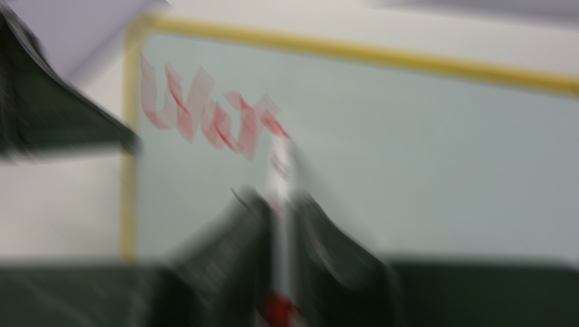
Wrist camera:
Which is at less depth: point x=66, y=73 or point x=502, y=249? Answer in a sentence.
It's point x=502, y=249.
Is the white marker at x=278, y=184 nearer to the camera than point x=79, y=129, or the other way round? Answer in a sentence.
The white marker at x=278, y=184 is the nearer one.
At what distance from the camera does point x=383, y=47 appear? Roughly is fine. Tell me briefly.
Somewhere near 21 inches.
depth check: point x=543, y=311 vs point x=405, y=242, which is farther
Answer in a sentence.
It would be point x=405, y=242.
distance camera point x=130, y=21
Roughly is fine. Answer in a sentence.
It's 27 inches away.
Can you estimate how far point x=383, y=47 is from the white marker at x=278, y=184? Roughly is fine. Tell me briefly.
Looks like 18 inches.
